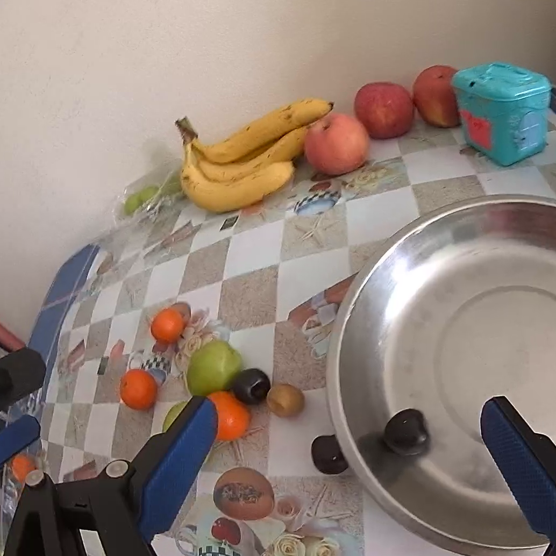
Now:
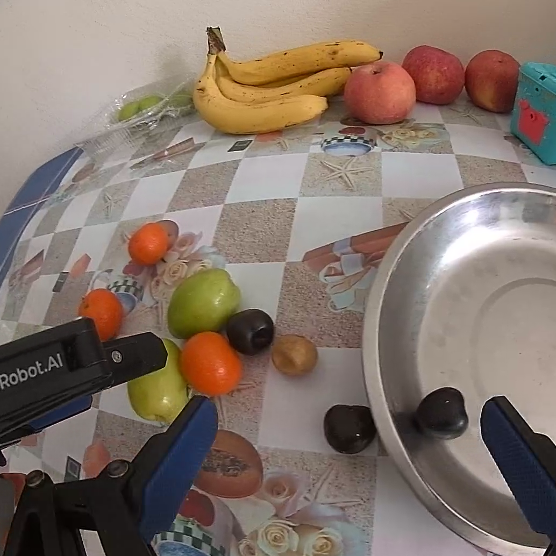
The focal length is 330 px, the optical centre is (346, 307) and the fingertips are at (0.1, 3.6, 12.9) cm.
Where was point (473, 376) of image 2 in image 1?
[440, 393]
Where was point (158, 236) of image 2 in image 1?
[173, 318]
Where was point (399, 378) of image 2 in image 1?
[366, 407]
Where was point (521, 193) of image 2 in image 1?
[468, 209]
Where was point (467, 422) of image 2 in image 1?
[430, 437]
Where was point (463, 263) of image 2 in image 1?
[422, 290]
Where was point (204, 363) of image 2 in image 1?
[219, 416]
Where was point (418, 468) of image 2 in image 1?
[380, 481]
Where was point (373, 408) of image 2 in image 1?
[338, 436]
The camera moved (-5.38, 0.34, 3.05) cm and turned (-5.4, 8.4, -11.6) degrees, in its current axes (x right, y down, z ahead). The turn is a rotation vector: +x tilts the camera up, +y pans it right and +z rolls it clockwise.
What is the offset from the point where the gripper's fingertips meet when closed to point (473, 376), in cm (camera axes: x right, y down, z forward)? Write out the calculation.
Match in image 1: (440, 393)
Lens distortion: small
Corrected for the turn = (440, 393) rotated by (5.4, -8.4, 11.6) degrees = (373, 370)
Disparity in x = 373 - 473 = -100 px
Pixels from centre = 373 - 346 = 27 px
Depth = (focal length · move right - pixels from centre · move ahead) / disparity = (330 · (-5.38) - 27 · 3.05) / (-100) = (-1775.4 - 82.35) / (-100) = -1857.75 / (-100) = 18.6 cm
Right of the camera ≈ 7.7 cm
Down from the camera ≈ 4.2 cm
From the fingertips = (right, down, depth) - fingertips = (7.7, 4.2, 18.6) - (0.1, 3.6, 12.9) = (7.6, 0.6, 5.7) cm
Between the fingers? no
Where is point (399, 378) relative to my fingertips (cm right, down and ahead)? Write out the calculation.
Match in image 1: (366, 407)
Lens distortion: small
Corrected for the turn = (366, 407) rotated by (5.4, -8.4, 11.6) degrees = (301, 372)
Disparity in x = 301 - 399 = -98 px
Pixels from centre = 301 - 346 = -45 px
Depth = (focal length · move right - pixels from centre · move ahead) / disparity = (330 · (-5.38) - (-45) · 3.05) / (-98) = (-1775.4 - (-137.25)) / (-98) = -1638.15 / (-98) = 16.7 cm
Right of the camera = (x - centre x) · depth / focal length = (399 - 346) · 16.7 / 330 = 2.7 cm
Down from the camera = (y - centre y) · depth / focal length = (378 - 307) · 16.7 / 330 = 3.6 cm
From the fingertips = (right, down, depth) - fingertips = (2.7, 3.6, 16.7) - (0.1, 3.6, 12.9) = (2.6, 0.0, 3.8) cm
Between the fingers? no
